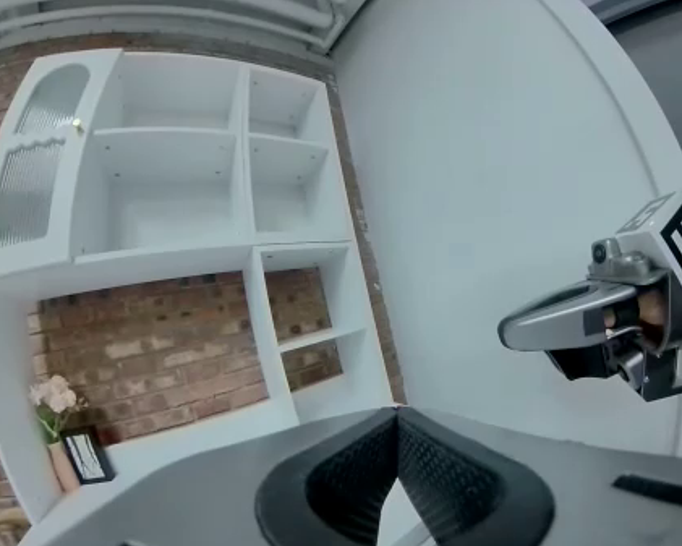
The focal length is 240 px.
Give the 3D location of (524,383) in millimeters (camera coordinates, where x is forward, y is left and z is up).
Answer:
(573, -556, -342)

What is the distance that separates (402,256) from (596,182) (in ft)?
2.433

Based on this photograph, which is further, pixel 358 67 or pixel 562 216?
pixel 358 67

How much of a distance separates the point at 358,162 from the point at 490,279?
88.4 cm

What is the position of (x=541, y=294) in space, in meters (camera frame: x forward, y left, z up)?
(0.529, -0.549, -0.052)

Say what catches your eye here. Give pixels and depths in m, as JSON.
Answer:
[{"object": "smooth white curved wall", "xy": [527, 154], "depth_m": 0.525}]

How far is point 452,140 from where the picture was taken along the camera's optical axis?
735 millimetres

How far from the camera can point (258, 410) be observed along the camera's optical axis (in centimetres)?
69.2

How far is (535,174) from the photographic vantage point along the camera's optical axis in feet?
1.687

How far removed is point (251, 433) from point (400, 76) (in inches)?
57.88

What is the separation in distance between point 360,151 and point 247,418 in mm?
1244

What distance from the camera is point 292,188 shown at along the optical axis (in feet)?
3.126

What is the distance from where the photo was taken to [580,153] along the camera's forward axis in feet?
1.305

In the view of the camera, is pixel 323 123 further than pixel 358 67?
No

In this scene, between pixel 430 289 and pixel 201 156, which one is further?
pixel 430 289

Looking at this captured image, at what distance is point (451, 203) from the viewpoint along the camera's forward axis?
2.541 ft

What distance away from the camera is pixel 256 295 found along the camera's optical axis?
0.613m

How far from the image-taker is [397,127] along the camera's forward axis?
95.8cm
